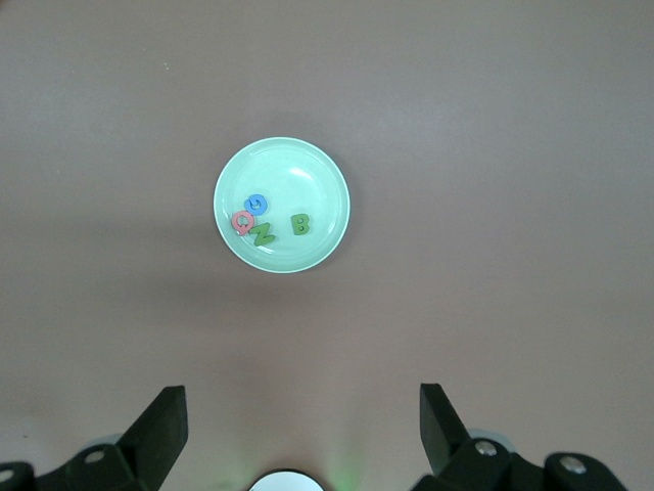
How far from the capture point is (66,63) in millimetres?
562

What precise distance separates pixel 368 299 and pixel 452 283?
13.5 cm

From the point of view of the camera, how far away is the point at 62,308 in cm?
63.3

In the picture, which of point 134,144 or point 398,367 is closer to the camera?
point 134,144

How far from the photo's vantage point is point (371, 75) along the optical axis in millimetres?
567

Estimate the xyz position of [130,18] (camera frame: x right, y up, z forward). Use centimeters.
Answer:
(-28.0, 32.1, 55.2)

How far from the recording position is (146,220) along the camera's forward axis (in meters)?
0.606

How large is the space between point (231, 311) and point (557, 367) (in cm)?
54.8

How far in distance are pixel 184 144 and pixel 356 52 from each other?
283 millimetres

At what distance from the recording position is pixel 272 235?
603mm

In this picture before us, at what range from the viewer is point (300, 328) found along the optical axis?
0.641 meters

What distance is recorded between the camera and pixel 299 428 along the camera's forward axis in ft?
2.218

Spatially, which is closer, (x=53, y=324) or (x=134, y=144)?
(x=134, y=144)

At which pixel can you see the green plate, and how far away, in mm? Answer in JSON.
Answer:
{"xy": [307, 170], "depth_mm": 589}

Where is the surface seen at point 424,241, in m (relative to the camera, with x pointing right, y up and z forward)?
(0.148, 0.008, 0.614)

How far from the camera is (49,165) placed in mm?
589

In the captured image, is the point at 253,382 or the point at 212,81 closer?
the point at 212,81

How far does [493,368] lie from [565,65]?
47.7 cm
